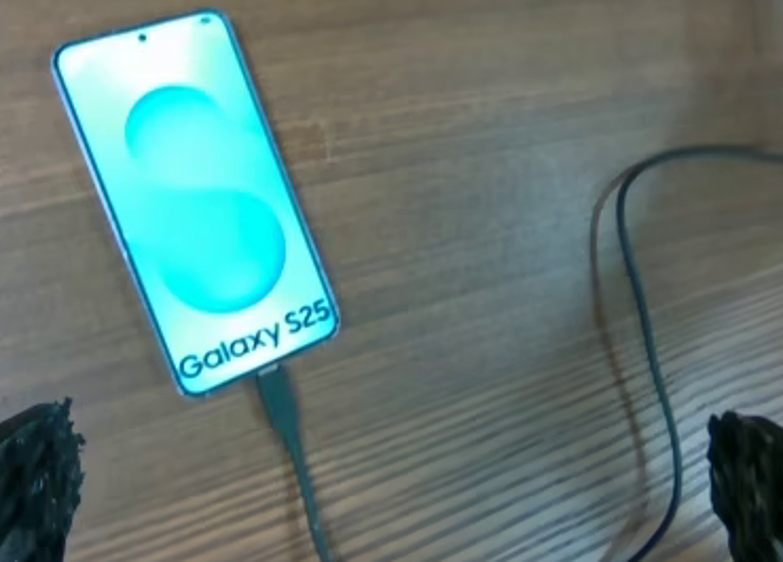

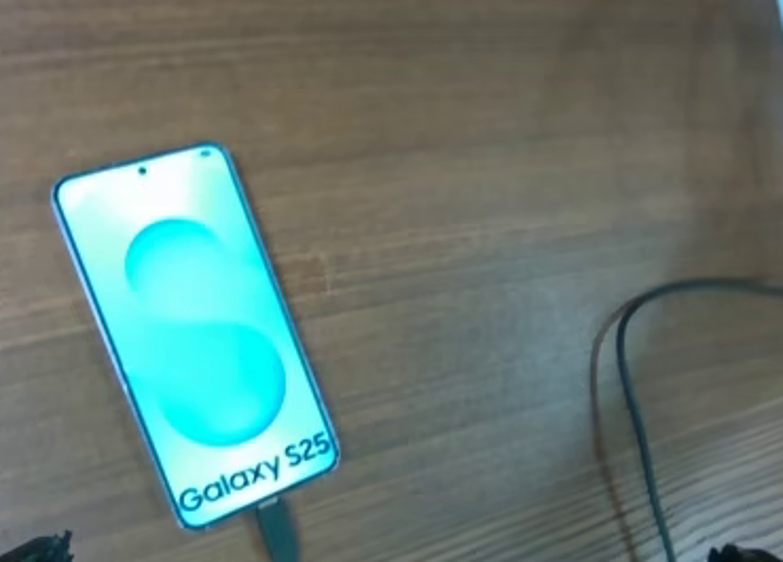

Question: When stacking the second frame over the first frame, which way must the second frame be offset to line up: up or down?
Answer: up

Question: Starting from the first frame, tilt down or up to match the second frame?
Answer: up

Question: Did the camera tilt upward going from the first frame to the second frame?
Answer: yes

